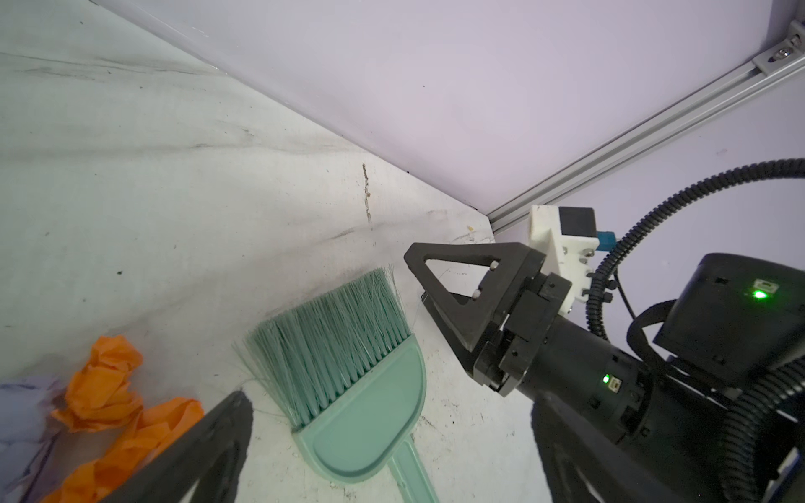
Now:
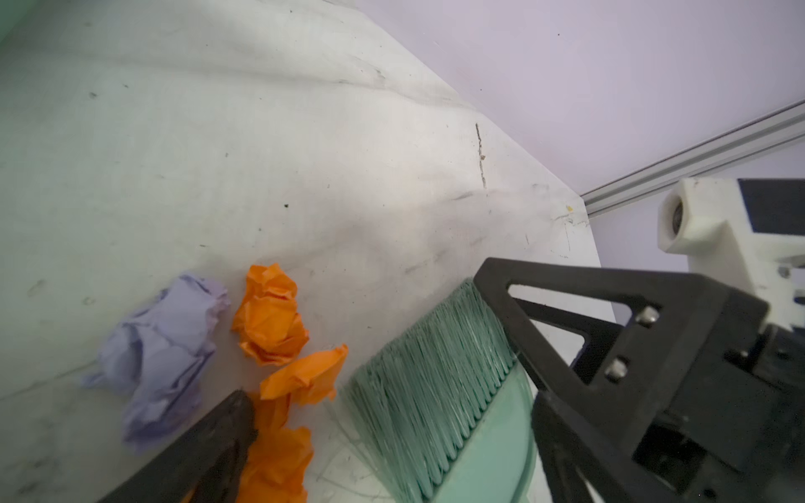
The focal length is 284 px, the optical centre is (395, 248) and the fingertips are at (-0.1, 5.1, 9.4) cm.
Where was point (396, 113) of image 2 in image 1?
[265, 166]
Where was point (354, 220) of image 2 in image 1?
[204, 275]
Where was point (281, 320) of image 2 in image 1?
[104, 389]
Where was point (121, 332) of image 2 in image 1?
out of view
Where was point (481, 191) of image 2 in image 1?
[365, 226]
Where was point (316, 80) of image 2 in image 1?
[168, 148]
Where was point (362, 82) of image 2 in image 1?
[225, 143]
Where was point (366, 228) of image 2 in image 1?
[219, 281]
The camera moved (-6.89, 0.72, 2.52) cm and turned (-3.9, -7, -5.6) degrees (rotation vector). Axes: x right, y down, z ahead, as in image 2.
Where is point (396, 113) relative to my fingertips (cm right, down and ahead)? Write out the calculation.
Match in image 1: (265, 166)
Lens distortion: small
With the camera's turn undone = (265, 166) rotated by (3.9, 7, 5.6) degrees = (312, 138)
Shift in x = 312 - 396 = -84 px
Pixels from centre = 312 - 395 = -83 px
Depth = (focal length · move right - pixels from centre · move ahead) / shift = (284 · (-6.89) - (-83) · 2.52) / (-84) = (-1956.76 - (-209.16)) / (-84) = -1747.6 / (-84) = 20.8 cm
Right of the camera ≈ 0.1 cm
Down from the camera ≈ -9.3 cm
From the fingertips = (right, down, depth) - fingertips = (0.1, -9.3, 20.8) - (-0.1, 5.1, 9.4) = (0.2, -14.4, 11.4) cm
Would the fingertips close on that exact spot? no
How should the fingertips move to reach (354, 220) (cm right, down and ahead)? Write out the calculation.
Match in image 1: (204, 275)
Lens distortion: small
With the camera's turn undone = (204, 275) rotated by (3.9, 7, 5.6) degrees = (250, 239)
Shift in x = 250 - 354 = -104 px
Pixels from centre = 250 - 395 = -145 px
Depth = (focal length · move right - pixels from centre · move ahead) / shift = (284 · (-6.89) - (-145) · 2.52) / (-104) = (-1956.76 - (-365.4)) / (-104) = -1591.36 / (-104) = 15.3 cm
Right of the camera = (x - centre x) · depth / focal length = (354 - 395) · 15.3 / 284 = -2.2 cm
Down from the camera = (y - centre y) · depth / focal length = (220 - 248) · 15.3 / 284 = -1.5 cm
From the fingertips = (right, down, depth) - fingertips = (-2.2, -1.5, 15.3) - (-0.1, 5.1, 9.4) = (-2.1, -6.6, 5.9) cm
Would the fingertips close on that exact spot? no
